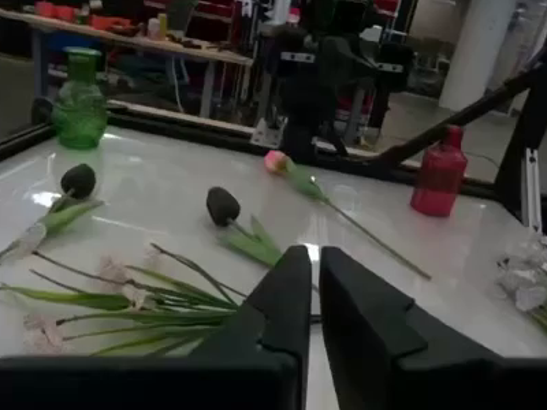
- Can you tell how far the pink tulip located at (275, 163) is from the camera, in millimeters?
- 688 mm.
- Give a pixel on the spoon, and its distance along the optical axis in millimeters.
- No spoon in view, so I can't say.
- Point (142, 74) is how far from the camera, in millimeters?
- 3872 mm.
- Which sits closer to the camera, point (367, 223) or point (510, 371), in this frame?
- Point (510, 371).
